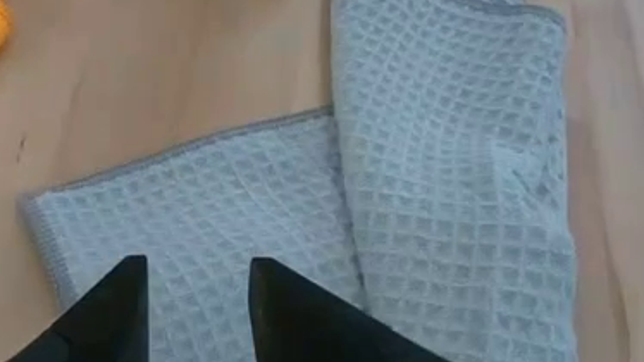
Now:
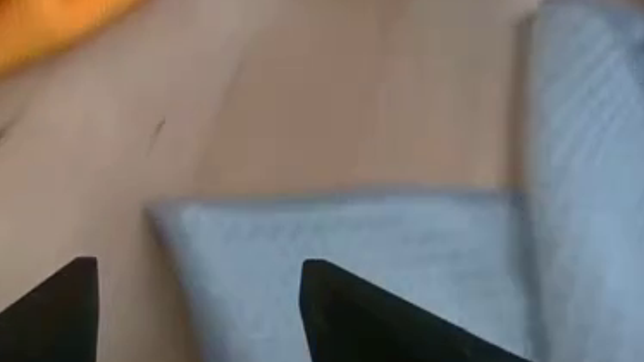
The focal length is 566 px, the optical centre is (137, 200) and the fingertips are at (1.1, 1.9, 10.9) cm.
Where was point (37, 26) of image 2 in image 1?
out of view
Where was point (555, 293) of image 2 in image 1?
[360, 193]
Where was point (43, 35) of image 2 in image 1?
out of view
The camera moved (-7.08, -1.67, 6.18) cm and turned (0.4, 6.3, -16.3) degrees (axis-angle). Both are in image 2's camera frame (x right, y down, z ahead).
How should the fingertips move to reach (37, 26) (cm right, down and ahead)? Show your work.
In image 1: out of view, so can't triangulate
Depth ≈ 15.2 cm
Right of the camera = (x - centre x) * depth / focal length = (37 - 137) * 15.2 / 566 = -2.7 cm
Down from the camera = (y - centre y) * depth / focal length = (26 - 200) * 15.2 / 566 = -4.7 cm
From the fingertips = (right, down, depth) - fingertips = (-2.7, -4.7, 15.2) - (1.1, 1.9, 10.9) = (-3.8, -6.6, 4.3) cm
Would the fingertips close on that exact spot? no
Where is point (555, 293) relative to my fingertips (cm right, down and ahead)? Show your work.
In image 1: (360, 193)
Lens distortion: small
With the camera's turn undone = (360, 193) rotated by (-0.4, -6.3, 16.3) degrees = (284, 249)
Disparity in x = 284 - 555 = -271 px
Pixels from centre = 284 - 137 = 147 px
Depth = (focal length * move right - pixels from centre * move ahead) / disparity = (566 * (-7.08) - 147 * 6.18) / (-271) = (-4007.28 - 908.46) / (-271) = -4915.74 / (-271) = 18.1 cm
Right of the camera ≈ 13.5 cm
Down from the camera ≈ 3.0 cm
From the fingertips = (right, down, depth) - fingertips = (13.5, 3.0, 18.1) - (1.1, 1.9, 10.9) = (12.4, 1.1, 7.2) cm
Would the fingertips close on that exact spot? no
